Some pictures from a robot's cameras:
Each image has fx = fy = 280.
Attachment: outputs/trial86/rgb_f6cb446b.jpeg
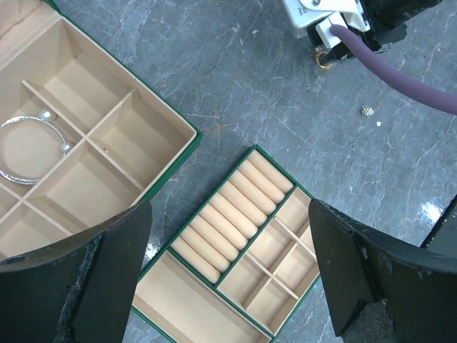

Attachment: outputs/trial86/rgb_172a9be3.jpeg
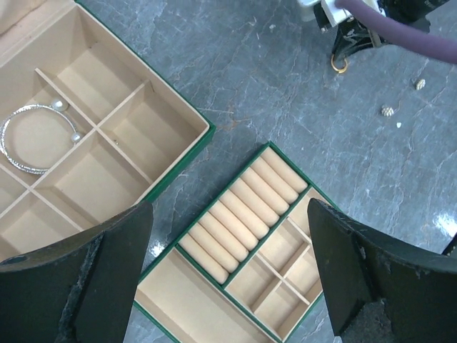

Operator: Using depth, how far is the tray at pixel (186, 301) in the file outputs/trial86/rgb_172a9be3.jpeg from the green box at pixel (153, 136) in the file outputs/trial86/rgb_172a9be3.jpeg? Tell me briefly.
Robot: Estimated: 17.9cm.
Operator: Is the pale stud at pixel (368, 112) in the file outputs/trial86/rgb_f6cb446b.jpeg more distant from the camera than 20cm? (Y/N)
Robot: Y
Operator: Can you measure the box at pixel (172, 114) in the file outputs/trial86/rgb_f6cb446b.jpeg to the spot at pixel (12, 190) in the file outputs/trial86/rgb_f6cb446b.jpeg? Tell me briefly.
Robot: 16.4cm
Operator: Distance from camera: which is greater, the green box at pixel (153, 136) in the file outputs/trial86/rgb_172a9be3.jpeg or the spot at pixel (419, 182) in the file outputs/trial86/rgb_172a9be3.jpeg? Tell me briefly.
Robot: Farther: the spot at pixel (419, 182) in the file outputs/trial86/rgb_172a9be3.jpeg
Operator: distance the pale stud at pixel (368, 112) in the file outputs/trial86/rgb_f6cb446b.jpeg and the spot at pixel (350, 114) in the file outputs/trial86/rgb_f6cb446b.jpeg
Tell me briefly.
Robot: About 2.3cm apart.
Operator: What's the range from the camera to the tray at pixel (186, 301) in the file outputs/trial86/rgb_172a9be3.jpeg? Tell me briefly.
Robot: Maybe 29.2cm.
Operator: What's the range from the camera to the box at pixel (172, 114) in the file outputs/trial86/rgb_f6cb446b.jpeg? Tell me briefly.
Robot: Estimated at 27.2cm.
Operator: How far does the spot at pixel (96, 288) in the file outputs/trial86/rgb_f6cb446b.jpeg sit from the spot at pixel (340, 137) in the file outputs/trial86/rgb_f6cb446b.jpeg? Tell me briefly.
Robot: Straight line: 33.9cm.
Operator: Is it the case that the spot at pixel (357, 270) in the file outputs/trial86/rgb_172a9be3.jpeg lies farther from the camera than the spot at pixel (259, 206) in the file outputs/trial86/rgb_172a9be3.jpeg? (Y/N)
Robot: N
